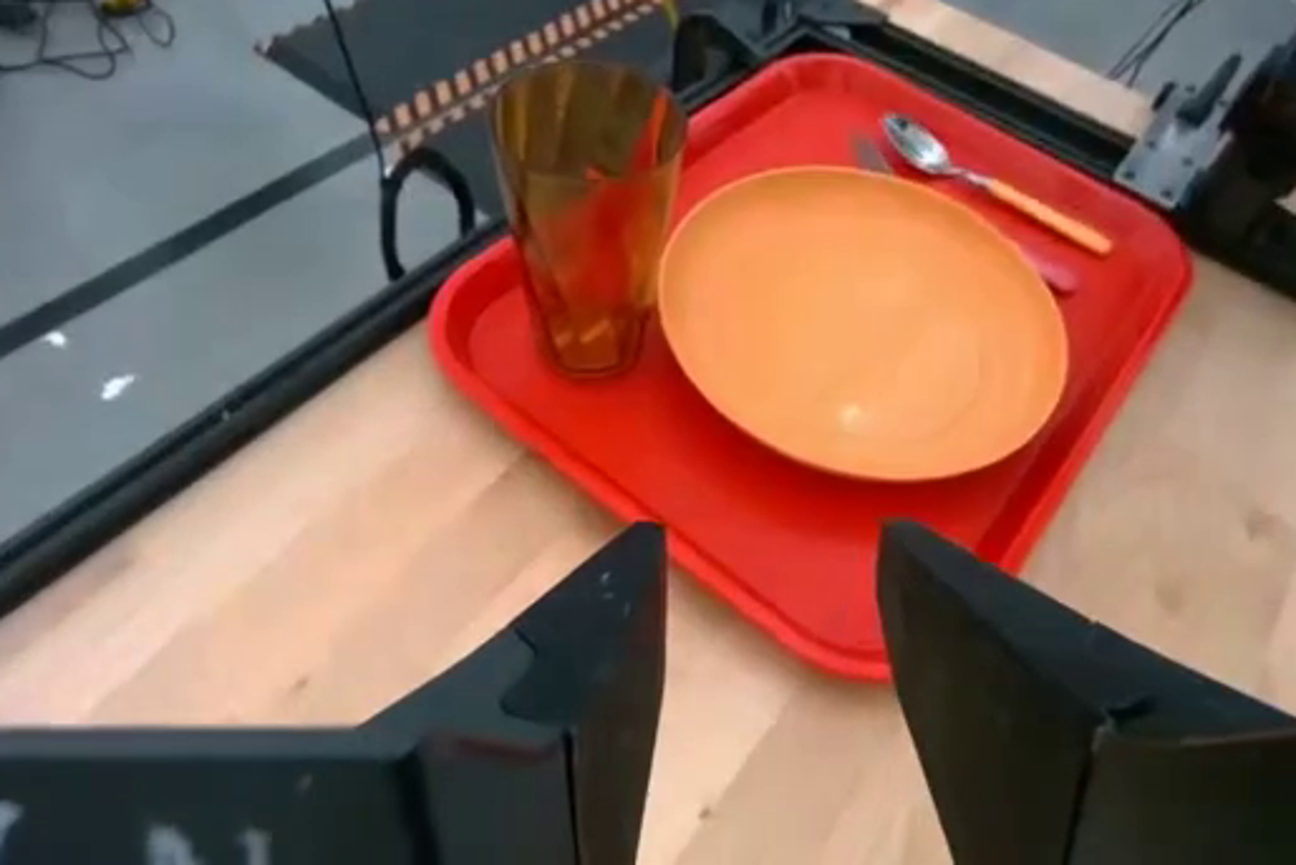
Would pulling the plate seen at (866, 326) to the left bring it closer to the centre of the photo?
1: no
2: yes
2
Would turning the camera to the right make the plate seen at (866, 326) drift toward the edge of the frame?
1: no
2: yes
1
